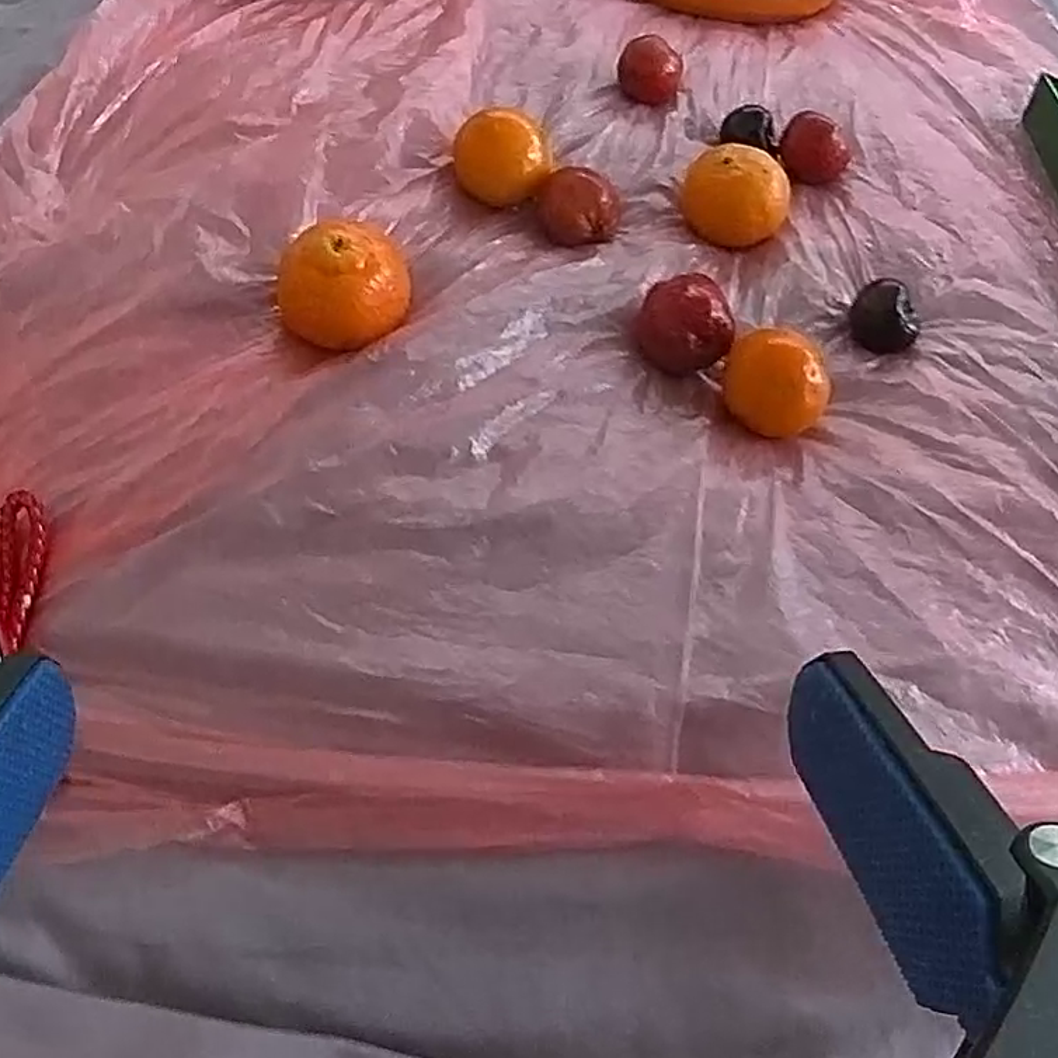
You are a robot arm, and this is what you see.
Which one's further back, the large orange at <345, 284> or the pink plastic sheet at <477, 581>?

large orange

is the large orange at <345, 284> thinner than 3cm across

No

